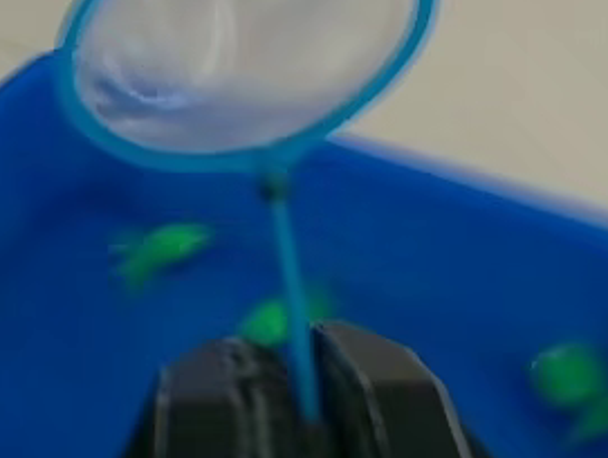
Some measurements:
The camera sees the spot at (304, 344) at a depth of 8.8 centimetres.
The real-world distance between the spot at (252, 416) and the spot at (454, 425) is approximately 1.6 centimetres.
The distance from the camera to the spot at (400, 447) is 6.7 centimetres.
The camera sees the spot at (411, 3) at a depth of 18.0 centimetres.
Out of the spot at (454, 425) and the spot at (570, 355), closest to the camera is the spot at (454, 425).
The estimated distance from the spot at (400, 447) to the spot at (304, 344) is 2.3 centimetres.
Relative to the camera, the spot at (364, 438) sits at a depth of 6.9 centimetres.
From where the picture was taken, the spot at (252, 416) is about 7.1 centimetres away.
